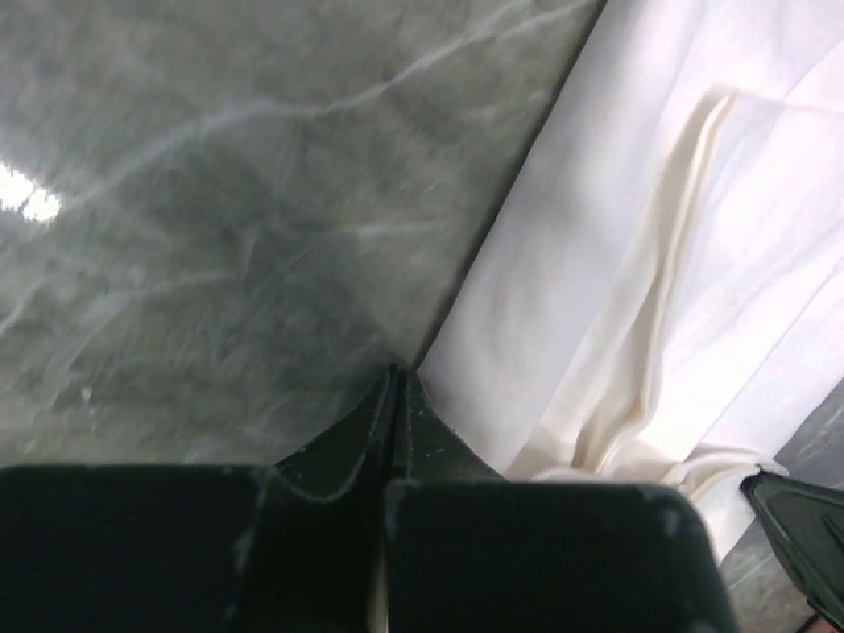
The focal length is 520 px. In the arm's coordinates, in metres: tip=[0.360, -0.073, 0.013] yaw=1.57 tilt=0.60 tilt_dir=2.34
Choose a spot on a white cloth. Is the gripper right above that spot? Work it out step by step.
White cloth: at (642, 329)
Going straight down, the gripper lands at: (394, 374)
Error right in the picture: about 0.083 m
Error up in the picture: about 0.004 m
Picture right, in the arm's axes = (cos(yaw), sin(yaw)) = (cos(1.57), sin(1.57)) = (0.001, 1.000)
Picture up, in the arm's axes = (-sin(yaw), cos(yaw)) = (-1.000, 0.001)
Move = error right * picture right + error up * picture up = 0.083 * (0.001, 1.000) + 0.004 * (-1.000, 0.001) = (-0.004, 0.083) m
Goal = tip + move = (0.360, -0.073) + (-0.004, 0.083) = (0.356, 0.010) m
Length of the move = sqrt((-0.004)^2 + 0.083^2) = 0.083 m
Lined up (within 0.02 m)? 0.083 >= 0.02, so no
